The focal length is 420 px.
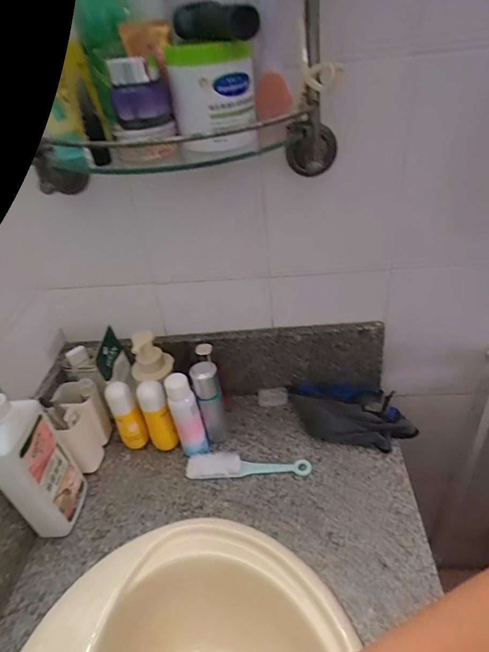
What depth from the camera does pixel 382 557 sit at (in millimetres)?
583

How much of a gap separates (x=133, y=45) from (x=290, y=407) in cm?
61.5

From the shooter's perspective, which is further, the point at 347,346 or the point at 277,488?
the point at 347,346

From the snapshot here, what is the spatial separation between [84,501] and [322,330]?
492mm

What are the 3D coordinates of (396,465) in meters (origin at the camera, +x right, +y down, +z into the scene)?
(0.248, 0.227, 0.686)

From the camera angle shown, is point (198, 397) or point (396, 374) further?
point (396, 374)

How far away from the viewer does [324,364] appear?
0.794 metres

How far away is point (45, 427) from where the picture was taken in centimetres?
63.6

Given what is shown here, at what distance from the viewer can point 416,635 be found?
325 mm

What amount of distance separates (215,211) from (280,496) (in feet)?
1.517

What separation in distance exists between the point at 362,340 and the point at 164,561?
47.1 cm

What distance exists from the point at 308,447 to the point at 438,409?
12.74 inches

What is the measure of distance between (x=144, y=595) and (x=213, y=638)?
0.125m

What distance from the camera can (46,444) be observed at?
0.634 meters

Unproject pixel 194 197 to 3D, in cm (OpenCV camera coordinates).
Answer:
(-7.7, -19.6, 64.6)

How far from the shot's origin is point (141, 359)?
741mm

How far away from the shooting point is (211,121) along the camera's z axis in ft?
1.447

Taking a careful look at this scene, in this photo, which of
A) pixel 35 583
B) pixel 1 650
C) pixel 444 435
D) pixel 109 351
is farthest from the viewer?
pixel 444 435

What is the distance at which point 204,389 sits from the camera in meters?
0.693

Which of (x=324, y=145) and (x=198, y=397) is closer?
(x=324, y=145)

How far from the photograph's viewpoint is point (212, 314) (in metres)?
0.784

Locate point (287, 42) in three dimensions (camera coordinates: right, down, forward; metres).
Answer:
(0.049, -0.323, 0.477)

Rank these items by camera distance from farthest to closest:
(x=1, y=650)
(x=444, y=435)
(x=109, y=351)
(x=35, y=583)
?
1. (x=444, y=435)
2. (x=109, y=351)
3. (x=35, y=583)
4. (x=1, y=650)
